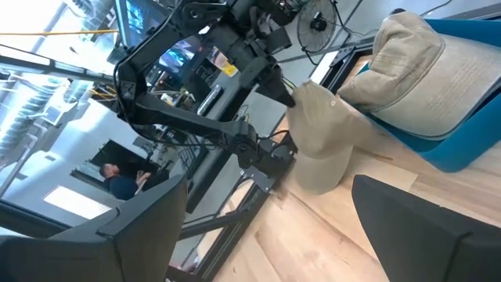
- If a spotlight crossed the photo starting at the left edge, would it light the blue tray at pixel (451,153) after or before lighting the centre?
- after
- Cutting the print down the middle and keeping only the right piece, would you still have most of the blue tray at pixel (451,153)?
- yes
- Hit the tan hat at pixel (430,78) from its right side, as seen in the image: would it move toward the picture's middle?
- yes
